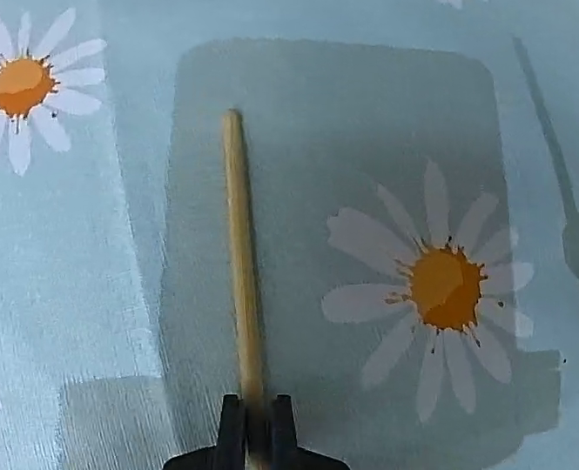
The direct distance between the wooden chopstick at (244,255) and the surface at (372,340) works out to 4 centimeters.
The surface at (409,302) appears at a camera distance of 14 centimeters.
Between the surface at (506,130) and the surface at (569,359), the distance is 7 centimeters.
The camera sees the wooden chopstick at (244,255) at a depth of 13 centimeters.
